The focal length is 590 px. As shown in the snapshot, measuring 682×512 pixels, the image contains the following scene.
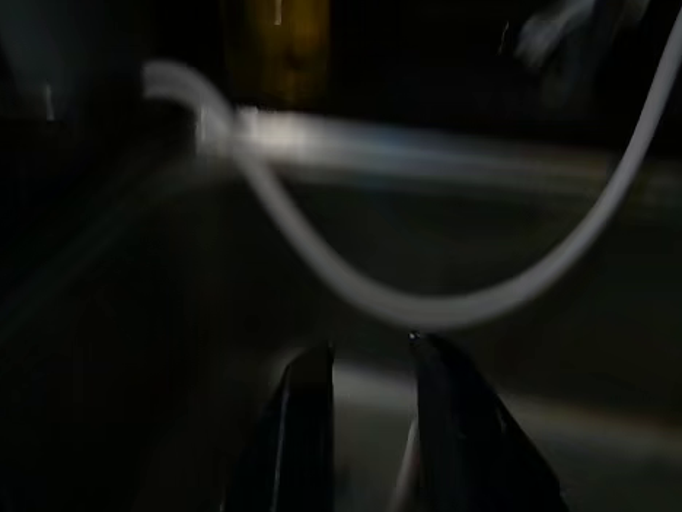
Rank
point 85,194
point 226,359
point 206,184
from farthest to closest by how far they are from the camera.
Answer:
point 226,359
point 206,184
point 85,194

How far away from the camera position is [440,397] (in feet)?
0.278

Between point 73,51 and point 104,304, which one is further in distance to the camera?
point 73,51

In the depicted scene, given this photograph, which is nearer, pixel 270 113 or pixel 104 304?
pixel 104 304

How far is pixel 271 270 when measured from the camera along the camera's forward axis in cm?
41.6

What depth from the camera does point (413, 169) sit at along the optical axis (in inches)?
14.79

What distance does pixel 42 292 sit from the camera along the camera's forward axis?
0.282 metres

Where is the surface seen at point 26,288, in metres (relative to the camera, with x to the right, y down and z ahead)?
(-0.150, 0.015, 0.274)

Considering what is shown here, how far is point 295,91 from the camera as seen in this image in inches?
16.41

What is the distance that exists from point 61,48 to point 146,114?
2.76 inches

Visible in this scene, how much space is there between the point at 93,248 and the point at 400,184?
19.0cm

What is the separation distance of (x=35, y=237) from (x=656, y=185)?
0.343m

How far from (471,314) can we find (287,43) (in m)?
0.224

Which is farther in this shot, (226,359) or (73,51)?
(226,359)

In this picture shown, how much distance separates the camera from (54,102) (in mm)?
387

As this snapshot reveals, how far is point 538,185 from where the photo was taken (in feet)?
1.193

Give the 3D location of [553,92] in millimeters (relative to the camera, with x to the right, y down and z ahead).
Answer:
(140, -108, 391)

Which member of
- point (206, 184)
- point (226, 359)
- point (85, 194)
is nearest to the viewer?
point (85, 194)

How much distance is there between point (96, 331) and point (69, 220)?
0.062 m

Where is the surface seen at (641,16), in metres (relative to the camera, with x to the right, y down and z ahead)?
(0.172, -0.136, 0.340)

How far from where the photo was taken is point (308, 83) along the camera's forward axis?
0.416 metres

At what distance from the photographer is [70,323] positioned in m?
0.298

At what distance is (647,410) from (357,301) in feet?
0.699
